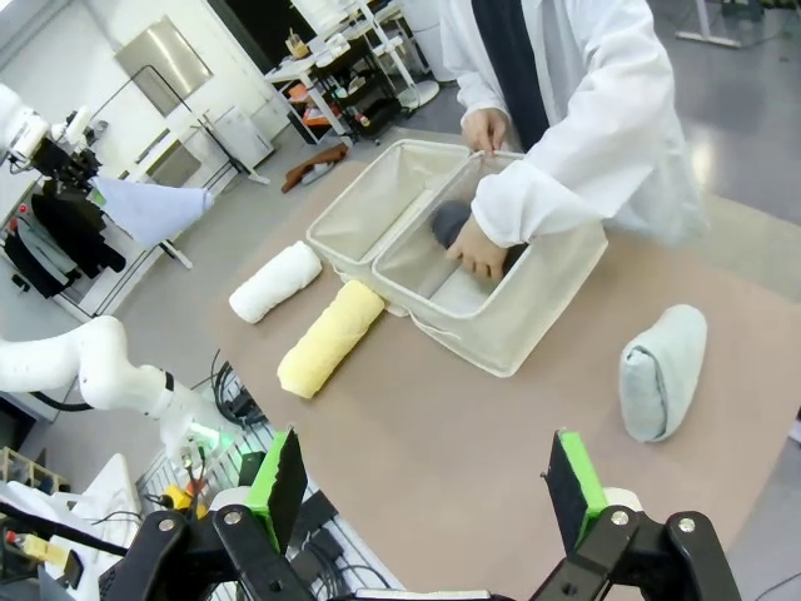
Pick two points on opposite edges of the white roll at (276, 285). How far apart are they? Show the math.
True size ≈ 8.1 cm
Edge pixels: (262, 267), (285, 297)
Size in the image = √((285 − 262)² + (297 − 267)²) = 38 px
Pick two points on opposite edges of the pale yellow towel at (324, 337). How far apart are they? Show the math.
True size ≈ 7.3 cm
Edge pixels: (312, 327), (346, 354)
Size in the image = √((346 − 312)² + (354 − 327)²) = 43 px
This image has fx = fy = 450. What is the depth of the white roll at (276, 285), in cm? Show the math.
Depth = focal length × true size ÷ size in the image = 450 × 8.1 ÷ 38 = 95.9 cm
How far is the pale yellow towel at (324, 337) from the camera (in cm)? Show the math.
Depth = focal length × true size ÷ size in the image = 450 × 7.3 ÷ 43 = 76.4 cm
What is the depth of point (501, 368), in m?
0.602
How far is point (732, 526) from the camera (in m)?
0.358
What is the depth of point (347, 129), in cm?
326.0
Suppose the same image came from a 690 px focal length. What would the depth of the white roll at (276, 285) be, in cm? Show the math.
Depth = focal length × true size ÷ size in the image = 690 × 8.1 ÷ 38 = 147.1 cm
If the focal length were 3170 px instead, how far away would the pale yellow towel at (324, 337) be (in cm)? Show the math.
Depth = focal length × true size ÷ size in the image = 3170 × 7.3 ÷ 43 = 538.2 cm
